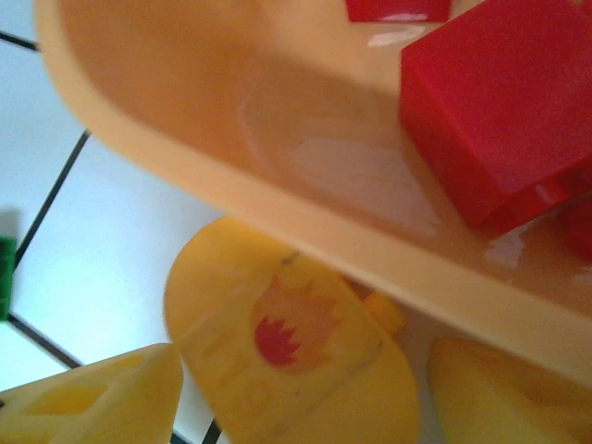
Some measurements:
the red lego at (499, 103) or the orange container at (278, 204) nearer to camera the orange container
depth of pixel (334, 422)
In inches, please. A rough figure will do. roughly 3 in
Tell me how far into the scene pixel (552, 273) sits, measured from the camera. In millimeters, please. roughly 88 mm
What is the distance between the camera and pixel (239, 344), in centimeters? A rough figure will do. roughly 8 cm
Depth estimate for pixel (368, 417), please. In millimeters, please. roughly 66 mm
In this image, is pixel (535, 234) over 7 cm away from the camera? yep
